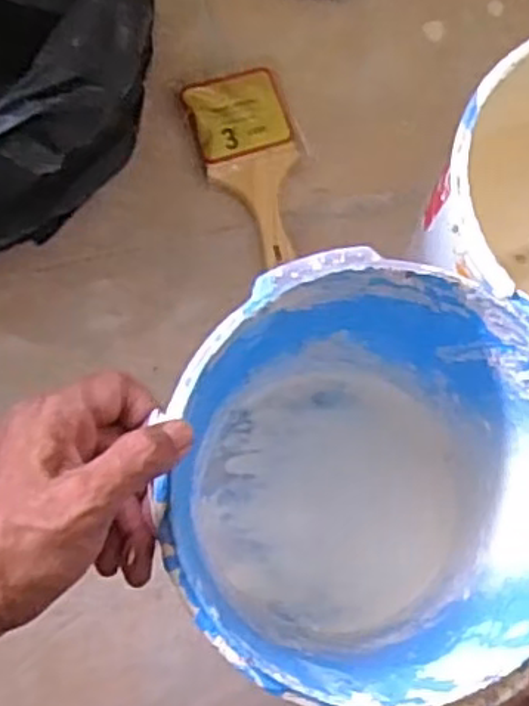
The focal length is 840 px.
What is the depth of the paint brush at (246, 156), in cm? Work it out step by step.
Edges: (225, 75), (287, 261)
Real size across the view: about 14.1 cm
Apparent size = sqrt((287 - 225)^2 + (261 - 75)^2) = 196 px
Depth = focal length * real size / apparent size = 840 * 14.1 / 196 = 60.4 cm
